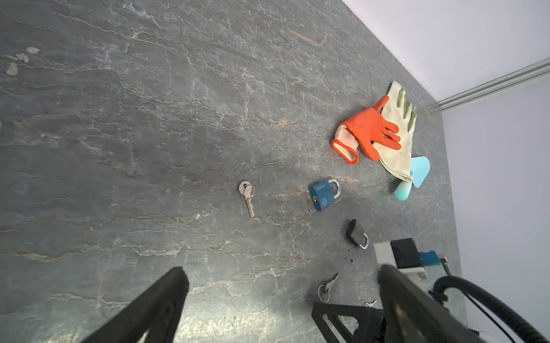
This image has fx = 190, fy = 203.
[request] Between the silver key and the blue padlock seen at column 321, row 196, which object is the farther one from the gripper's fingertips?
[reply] the blue padlock
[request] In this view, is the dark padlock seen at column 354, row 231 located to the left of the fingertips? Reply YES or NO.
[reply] NO
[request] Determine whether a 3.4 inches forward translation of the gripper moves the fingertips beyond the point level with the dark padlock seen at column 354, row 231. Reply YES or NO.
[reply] NO
